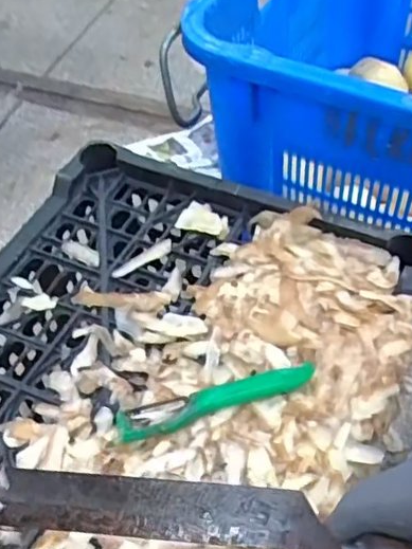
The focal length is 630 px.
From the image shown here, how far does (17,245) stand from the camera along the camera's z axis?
2.034 feet

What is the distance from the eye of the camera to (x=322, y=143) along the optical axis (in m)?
0.687

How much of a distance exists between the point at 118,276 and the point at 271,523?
394 mm

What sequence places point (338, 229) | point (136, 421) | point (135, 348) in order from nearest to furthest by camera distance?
point (136, 421) → point (135, 348) → point (338, 229)

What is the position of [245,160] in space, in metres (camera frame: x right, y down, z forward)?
(0.047, -0.126, 0.765)

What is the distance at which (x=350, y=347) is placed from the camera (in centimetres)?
50.1

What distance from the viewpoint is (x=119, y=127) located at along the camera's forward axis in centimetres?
118.2

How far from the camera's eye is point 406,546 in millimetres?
211

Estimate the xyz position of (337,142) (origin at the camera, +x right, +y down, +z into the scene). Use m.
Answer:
(0.136, -0.130, 0.674)

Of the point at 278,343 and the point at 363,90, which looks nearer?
the point at 278,343

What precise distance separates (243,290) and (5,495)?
1.177 ft

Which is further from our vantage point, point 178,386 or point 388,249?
point 388,249

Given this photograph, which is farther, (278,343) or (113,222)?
(113,222)

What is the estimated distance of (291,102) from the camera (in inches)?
26.04

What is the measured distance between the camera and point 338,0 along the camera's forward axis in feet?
3.004

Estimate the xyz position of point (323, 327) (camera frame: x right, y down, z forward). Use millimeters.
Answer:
(97, 44, 513)

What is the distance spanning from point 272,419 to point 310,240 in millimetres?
188

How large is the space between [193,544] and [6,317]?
41.4cm

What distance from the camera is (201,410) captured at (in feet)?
1.544

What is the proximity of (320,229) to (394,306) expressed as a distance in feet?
0.348

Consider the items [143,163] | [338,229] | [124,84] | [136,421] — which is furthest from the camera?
[124,84]

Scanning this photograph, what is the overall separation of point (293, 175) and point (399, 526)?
1.849 feet

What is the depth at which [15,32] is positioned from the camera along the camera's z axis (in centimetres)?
139.3
